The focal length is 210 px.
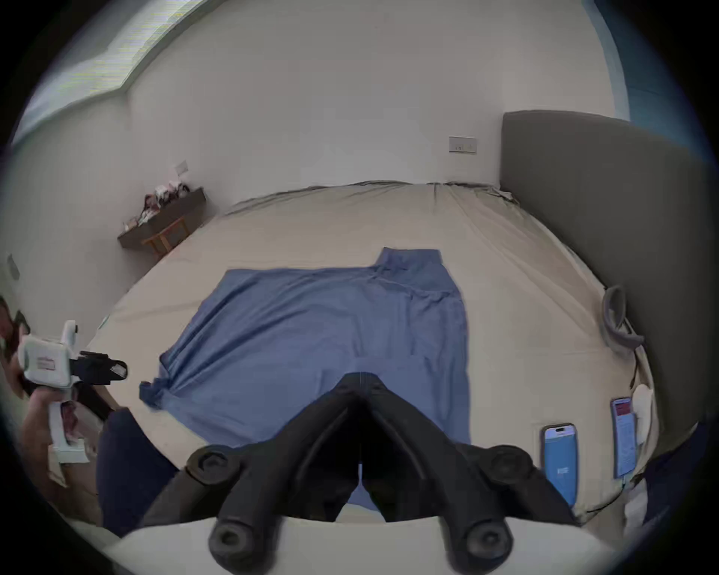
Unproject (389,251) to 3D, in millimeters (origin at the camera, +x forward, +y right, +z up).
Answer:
(591, 85, 105)

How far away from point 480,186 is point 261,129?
147.1 cm

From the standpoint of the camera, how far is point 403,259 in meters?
0.55

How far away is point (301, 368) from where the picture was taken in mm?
339

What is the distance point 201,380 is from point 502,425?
52.9 centimetres

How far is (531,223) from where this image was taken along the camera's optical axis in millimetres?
675

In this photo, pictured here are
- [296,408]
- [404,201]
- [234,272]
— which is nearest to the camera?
[296,408]

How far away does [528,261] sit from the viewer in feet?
1.59

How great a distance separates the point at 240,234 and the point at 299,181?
66.3 cm

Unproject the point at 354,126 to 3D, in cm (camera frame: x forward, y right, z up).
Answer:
(102.9, -2.7, 95.8)

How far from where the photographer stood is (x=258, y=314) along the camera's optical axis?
1.485 feet

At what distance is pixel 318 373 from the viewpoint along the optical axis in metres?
0.33

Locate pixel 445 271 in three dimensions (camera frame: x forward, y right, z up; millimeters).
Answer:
(493, 212, 40)

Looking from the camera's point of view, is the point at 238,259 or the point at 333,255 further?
the point at 238,259

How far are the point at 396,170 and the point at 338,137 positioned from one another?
1.365ft

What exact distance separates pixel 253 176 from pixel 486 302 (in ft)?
5.32

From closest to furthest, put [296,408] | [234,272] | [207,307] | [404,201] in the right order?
[296,408]
[207,307]
[234,272]
[404,201]

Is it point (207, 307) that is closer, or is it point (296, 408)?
point (296, 408)

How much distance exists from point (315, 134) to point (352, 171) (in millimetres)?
338

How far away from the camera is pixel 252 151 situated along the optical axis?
1.17 m

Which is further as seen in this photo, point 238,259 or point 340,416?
point 238,259

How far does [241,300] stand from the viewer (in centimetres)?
49.6

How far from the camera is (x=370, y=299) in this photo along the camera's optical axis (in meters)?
0.45
